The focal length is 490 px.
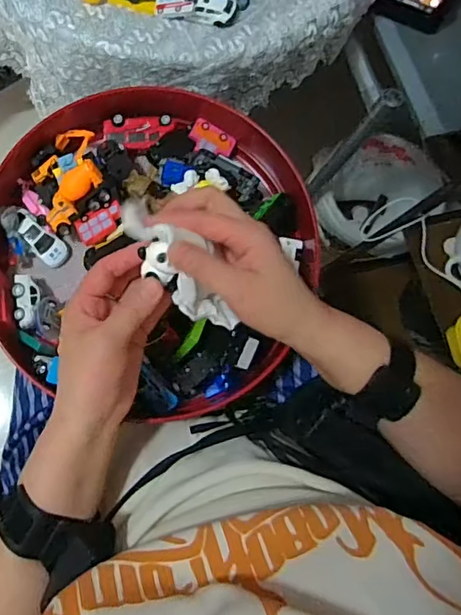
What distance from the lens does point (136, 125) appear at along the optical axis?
0.502 meters

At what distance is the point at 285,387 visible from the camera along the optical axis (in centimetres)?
51.5

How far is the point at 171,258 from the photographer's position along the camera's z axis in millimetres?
342

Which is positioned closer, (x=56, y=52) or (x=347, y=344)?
(x=347, y=344)

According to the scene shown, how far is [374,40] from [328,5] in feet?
0.494

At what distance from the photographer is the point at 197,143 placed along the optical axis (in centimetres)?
51.4

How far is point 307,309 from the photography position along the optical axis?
36.3cm

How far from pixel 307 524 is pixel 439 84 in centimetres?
79.3

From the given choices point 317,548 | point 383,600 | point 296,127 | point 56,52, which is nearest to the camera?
point 383,600

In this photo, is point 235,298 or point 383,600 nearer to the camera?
point 383,600

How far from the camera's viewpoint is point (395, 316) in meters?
1.140

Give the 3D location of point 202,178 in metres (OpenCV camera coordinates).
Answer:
(-0.029, -0.125, 0.460)

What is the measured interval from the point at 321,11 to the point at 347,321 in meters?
0.423

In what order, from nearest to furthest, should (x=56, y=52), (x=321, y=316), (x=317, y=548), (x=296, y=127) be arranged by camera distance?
(x=317, y=548) → (x=321, y=316) → (x=56, y=52) → (x=296, y=127)

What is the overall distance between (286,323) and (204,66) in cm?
35.9

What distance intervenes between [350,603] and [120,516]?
0.172 metres

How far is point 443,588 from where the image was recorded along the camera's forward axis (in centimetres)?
29.7

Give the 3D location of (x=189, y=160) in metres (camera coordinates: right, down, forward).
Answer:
(-0.046, -0.158, 0.507)

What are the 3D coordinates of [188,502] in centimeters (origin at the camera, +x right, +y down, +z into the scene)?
(-3.5, 13.9, 37.8)

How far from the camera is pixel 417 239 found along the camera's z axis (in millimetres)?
801

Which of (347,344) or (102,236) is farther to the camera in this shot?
(102,236)

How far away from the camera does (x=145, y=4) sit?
546 mm

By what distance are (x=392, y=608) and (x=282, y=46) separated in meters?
0.549
